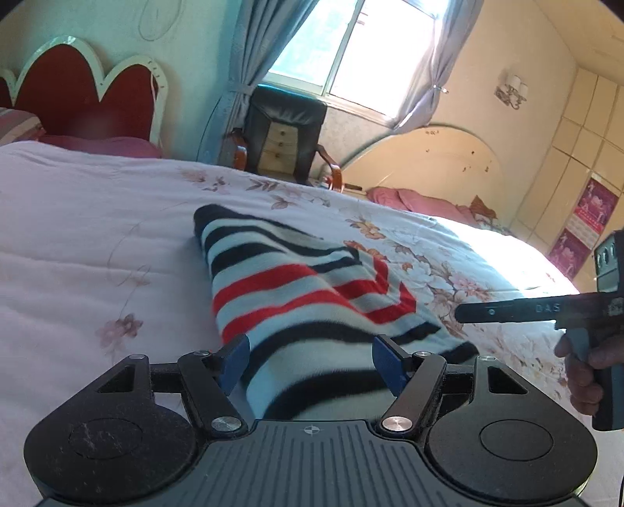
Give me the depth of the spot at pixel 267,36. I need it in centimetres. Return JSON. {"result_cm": 110.1}
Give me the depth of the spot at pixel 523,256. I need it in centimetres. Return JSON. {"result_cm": 82.8}
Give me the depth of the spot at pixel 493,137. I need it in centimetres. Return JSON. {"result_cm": 192.2}
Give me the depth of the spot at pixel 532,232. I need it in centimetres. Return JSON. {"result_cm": 253.0}
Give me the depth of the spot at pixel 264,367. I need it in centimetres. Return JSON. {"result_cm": 17.1}
